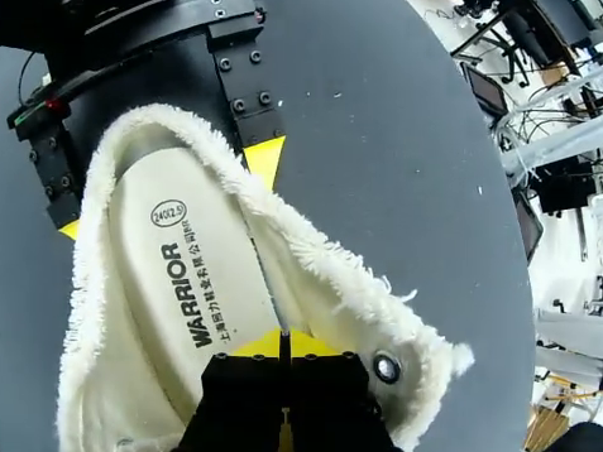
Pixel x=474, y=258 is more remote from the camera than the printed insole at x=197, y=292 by 2.5 in.
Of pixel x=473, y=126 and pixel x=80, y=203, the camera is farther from pixel x=473, y=126.
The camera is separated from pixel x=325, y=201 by 5.9 in.
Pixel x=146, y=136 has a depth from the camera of 3.9 in.
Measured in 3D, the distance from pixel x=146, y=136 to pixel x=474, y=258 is 8.8 in.
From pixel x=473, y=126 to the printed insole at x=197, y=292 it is 9.6 in.
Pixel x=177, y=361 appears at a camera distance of 4.0 in.
